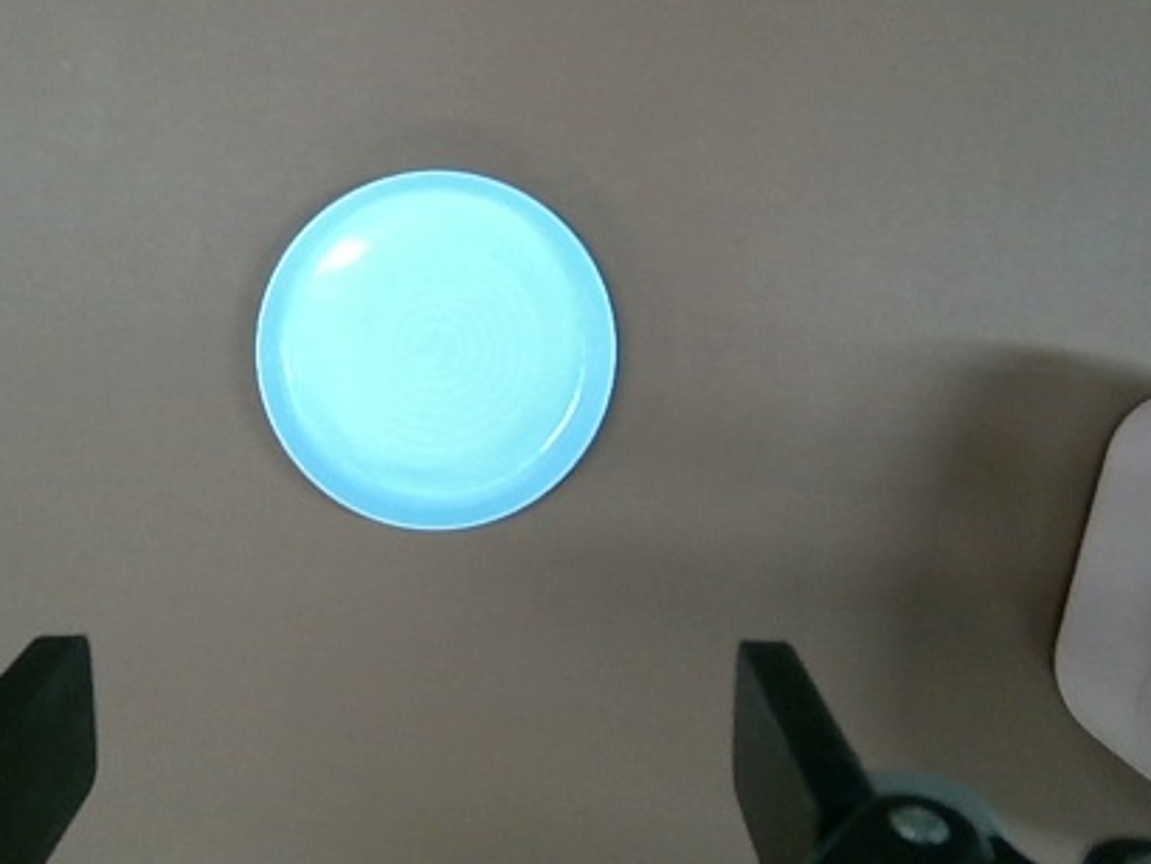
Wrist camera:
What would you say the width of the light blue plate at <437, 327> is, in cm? About 18.5 cm
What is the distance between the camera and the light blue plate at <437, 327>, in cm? About 57.8 cm
